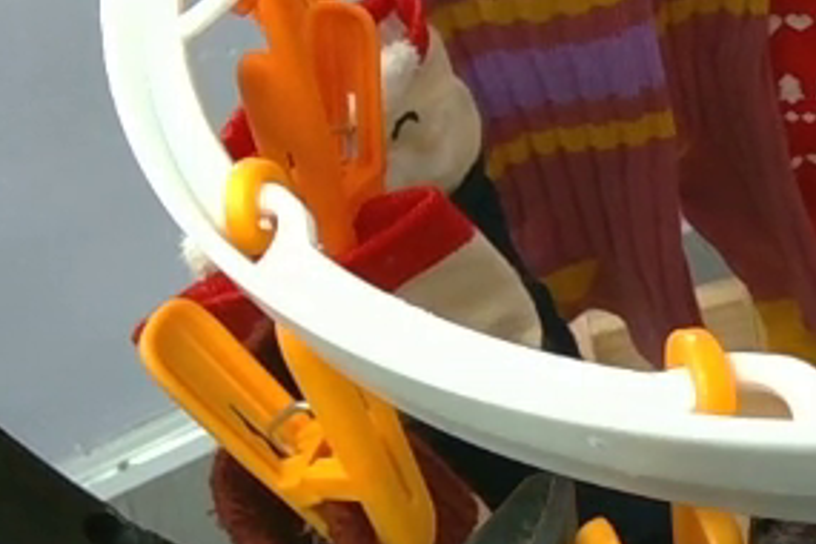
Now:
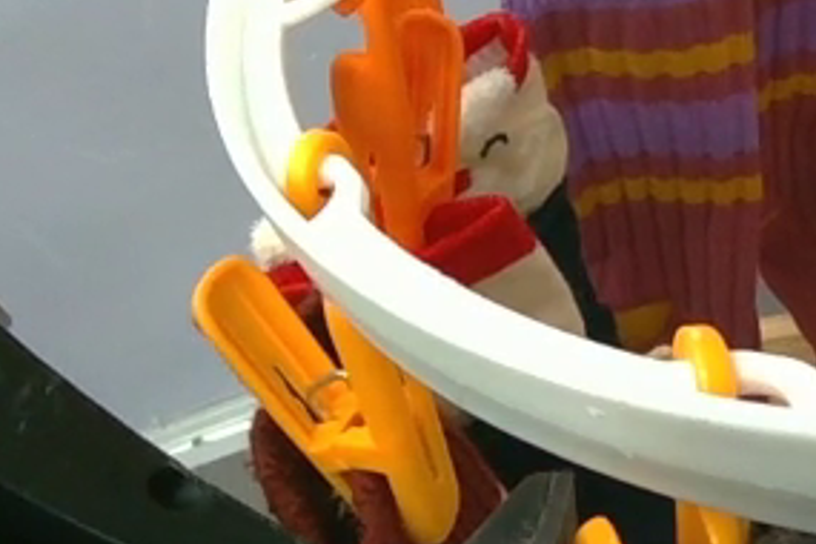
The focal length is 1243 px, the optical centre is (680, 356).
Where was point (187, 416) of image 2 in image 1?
[111, 441]
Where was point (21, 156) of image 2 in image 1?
out of view
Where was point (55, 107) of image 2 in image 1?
out of view
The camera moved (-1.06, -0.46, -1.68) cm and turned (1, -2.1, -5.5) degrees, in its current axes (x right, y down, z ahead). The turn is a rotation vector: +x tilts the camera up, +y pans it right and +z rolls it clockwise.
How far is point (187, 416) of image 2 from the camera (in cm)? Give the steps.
Match in image 1: (111, 441)
Lens distortion: small
With the camera's turn undone = (111, 441) rotated by (-1, 2.1, 5.5) degrees = (158, 409)
Parallax in x = 158 - 187 = -29 px
Pixels from centre = 158 - 680 = -522 px
Depth = (focal length * move right - pixels from centre * move ahead) / parallax = (1243 * (-1.06) - (-522) * (-1.68)) / (-29) = (-1317.58 - 876.96) / (-29) = -2194.54 / (-29) = 75.7 cm
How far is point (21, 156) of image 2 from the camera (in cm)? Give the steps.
Match in image 1: out of view, so can't triangulate
Depth by eye ~ 62.9 cm
